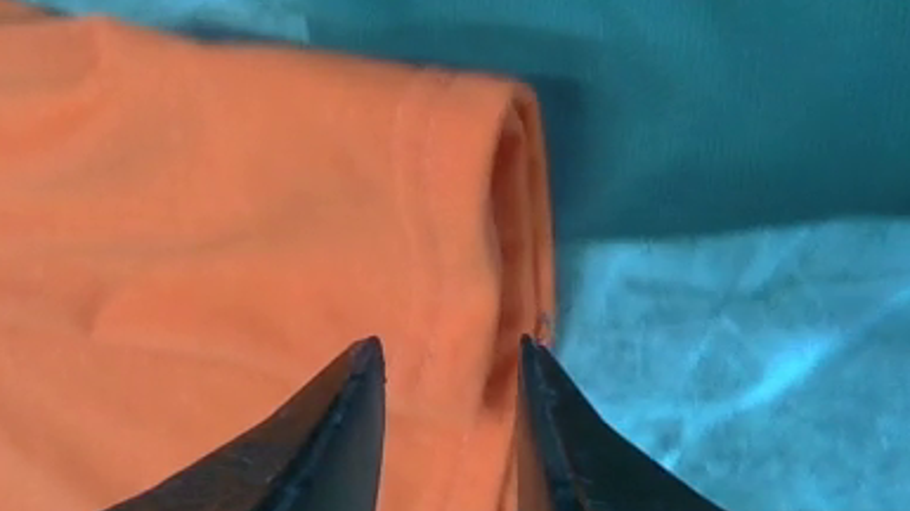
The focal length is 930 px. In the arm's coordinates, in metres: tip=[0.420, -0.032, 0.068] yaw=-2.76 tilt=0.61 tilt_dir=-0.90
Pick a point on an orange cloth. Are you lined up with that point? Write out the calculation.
Orange cloth: at (27, 251)
Going straight down, the gripper lands at: (482, 301)
Gap right in the image ≈ -0.113 m
Gap up in the image ≈ -0.002 m
Image right, in the arm's axes = (cos(yaw), sin(yaw)) = (cos(-2.76), sin(-2.76)) = (-0.928, -0.372)
Image up, in the arm's axes = (-sin(yaw), cos(yaw)) = (0.372, -0.928)
Move = gap right × image right + gap up × image up = -0.113 × (-0.928, -0.372) + (-0.002) × (0.372, -0.928) = (0.104, 0.044) m
Target = tip + move = (0.420, -0.032) + (0.104, 0.044) = (0.524, 0.012) m
Length of the move = √(0.104² + 0.044²) = 0.113 m
Lined up (within 0.02 m)? 0.113 ≥ 0.02, so no
